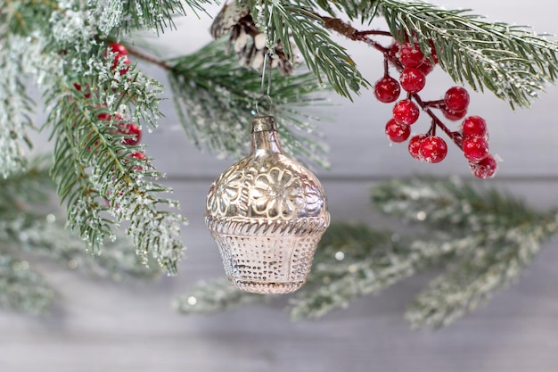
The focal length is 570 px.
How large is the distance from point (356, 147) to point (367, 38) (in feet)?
1.58

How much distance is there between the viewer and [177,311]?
0.69 m

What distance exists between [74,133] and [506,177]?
60 cm

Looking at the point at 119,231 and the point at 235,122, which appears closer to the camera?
the point at 235,122

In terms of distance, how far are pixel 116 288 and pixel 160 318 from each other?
0.23 ft

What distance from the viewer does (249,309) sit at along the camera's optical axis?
0.75m

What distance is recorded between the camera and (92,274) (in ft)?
2.41

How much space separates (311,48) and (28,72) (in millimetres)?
172

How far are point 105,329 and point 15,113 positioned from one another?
48 centimetres

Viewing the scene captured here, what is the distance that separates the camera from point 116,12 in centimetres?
27

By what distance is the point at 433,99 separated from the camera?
0.71m

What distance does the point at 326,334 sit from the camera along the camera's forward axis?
2.45 ft

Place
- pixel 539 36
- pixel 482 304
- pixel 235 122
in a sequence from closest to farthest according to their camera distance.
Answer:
1. pixel 539 36
2. pixel 235 122
3. pixel 482 304

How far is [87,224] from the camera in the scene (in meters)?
0.29

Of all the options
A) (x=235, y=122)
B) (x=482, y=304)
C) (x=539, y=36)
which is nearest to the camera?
(x=539, y=36)

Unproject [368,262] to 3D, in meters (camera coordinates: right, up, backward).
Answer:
(0.10, -0.09, -0.65)

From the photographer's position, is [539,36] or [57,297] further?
[57,297]

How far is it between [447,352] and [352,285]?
0.70 feet

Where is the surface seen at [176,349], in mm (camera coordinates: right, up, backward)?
(-135, -213, -749)

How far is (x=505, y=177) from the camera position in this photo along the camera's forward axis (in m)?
0.75

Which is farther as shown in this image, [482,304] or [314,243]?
[482,304]

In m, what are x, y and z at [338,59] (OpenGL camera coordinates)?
(0.03, 0.06, -0.26)

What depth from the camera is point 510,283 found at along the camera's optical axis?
70cm
